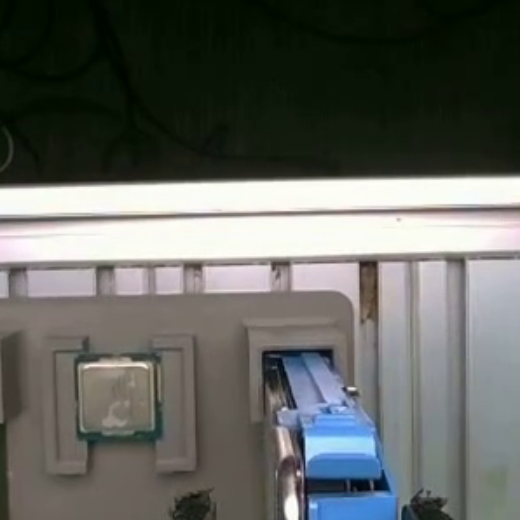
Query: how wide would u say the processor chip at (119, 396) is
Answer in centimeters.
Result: It's about 3.6 cm across.
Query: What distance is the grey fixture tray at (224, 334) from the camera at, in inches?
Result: That's 12.0 in.
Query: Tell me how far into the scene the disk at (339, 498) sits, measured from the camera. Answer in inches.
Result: Around 6.1 in.
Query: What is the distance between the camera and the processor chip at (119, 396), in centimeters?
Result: The depth is 29.4 cm.
